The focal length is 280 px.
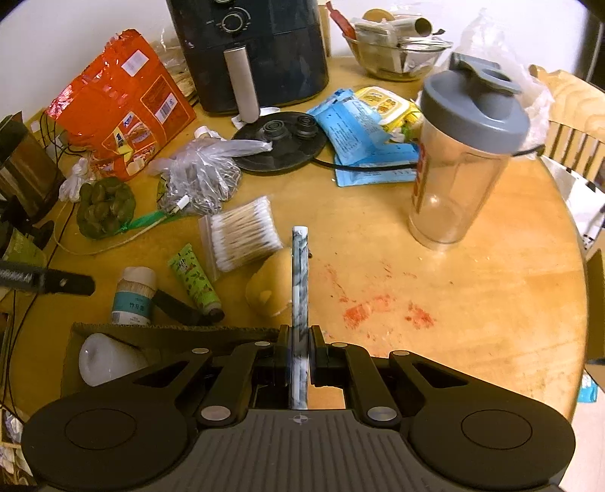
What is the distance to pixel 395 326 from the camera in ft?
0.850

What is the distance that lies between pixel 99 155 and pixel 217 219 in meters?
0.276

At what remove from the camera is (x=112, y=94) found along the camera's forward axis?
0.309 meters

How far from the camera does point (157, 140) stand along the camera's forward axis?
0.431 metres

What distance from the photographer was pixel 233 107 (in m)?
0.461

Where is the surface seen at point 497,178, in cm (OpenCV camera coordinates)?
(16.8, -7.2, 18.9)

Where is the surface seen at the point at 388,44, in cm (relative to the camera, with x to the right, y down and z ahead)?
(16.0, -39.6, 37.9)

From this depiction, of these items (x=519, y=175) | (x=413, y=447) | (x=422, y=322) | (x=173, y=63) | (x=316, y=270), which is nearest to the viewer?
(x=413, y=447)

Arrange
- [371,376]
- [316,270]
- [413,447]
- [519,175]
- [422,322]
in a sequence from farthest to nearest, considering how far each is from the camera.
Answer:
[519,175] > [316,270] > [422,322] > [371,376] > [413,447]

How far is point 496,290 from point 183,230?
0.393 metres

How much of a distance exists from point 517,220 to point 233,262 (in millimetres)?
366

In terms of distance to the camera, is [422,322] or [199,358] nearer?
[199,358]

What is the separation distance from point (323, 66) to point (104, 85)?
0.379 metres

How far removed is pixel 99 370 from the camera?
0.207m

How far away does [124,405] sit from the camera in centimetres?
5.2

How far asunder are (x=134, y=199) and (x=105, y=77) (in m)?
0.218

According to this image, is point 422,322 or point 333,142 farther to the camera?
point 333,142

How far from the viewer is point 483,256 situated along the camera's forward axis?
27.8cm

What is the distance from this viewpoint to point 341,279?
292 millimetres

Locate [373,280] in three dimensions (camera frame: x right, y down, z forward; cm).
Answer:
(7.6, 1.7, 28.6)

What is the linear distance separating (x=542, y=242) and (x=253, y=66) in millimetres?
506

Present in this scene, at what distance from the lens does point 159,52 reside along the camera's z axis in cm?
51.9

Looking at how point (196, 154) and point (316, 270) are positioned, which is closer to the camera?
point (316, 270)
